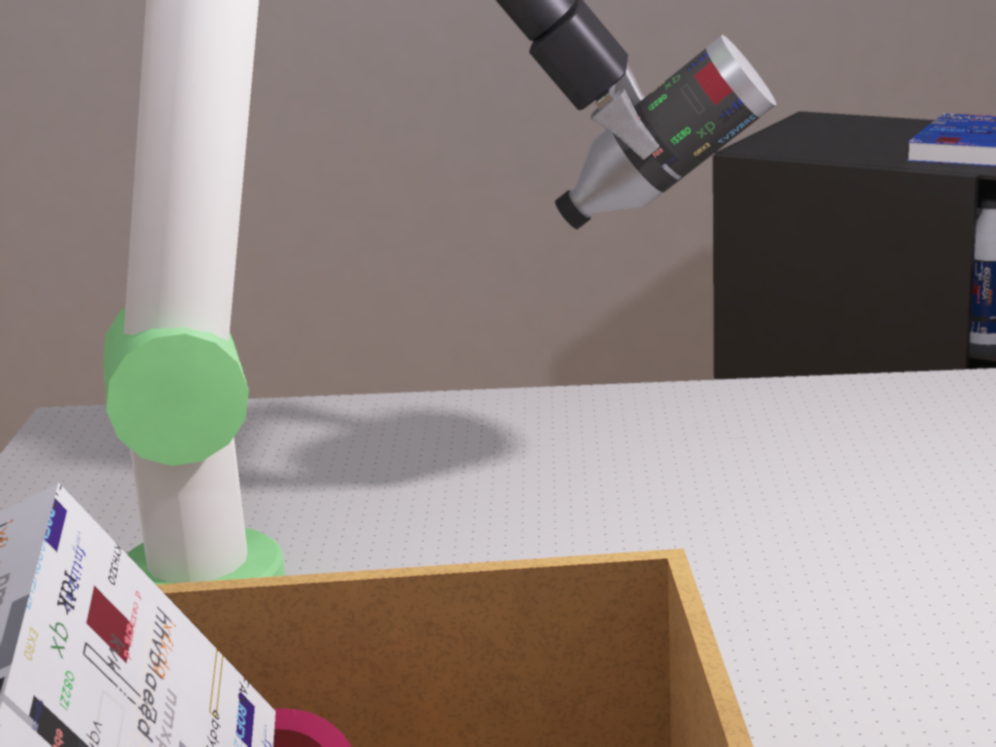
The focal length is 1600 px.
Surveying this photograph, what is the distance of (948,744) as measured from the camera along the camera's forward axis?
1.048 meters

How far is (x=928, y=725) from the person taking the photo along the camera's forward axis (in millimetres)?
1071

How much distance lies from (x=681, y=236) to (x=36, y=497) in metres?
2.979

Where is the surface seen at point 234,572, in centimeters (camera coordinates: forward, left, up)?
(125.7, 20.7, -15.7)

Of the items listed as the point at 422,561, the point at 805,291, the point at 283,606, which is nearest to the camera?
the point at 283,606

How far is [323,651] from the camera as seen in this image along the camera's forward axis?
0.960 m

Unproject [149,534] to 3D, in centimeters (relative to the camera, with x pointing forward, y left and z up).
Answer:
(124.3, 27.1, -12.5)

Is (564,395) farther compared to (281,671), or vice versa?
(564,395)

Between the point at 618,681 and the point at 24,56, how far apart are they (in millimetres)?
2603

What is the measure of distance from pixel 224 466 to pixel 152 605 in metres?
0.434

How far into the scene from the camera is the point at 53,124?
3277mm

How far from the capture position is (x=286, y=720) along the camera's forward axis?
88.4 cm

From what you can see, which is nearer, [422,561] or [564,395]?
[422,561]

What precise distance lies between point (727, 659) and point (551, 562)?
268mm

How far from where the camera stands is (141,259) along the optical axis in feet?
3.827

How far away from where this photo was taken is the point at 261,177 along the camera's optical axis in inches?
134.03

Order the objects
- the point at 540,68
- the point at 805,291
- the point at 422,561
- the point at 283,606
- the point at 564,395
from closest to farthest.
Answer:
the point at 283,606, the point at 422,561, the point at 564,395, the point at 805,291, the point at 540,68

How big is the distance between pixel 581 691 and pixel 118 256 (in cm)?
260.3

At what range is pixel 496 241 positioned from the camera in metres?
3.565

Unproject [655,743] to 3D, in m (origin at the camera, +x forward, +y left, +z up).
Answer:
(0.993, -0.098, -0.230)

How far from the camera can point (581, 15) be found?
1.201 m

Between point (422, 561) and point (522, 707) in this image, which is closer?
point (522, 707)

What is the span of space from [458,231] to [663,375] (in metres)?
0.619
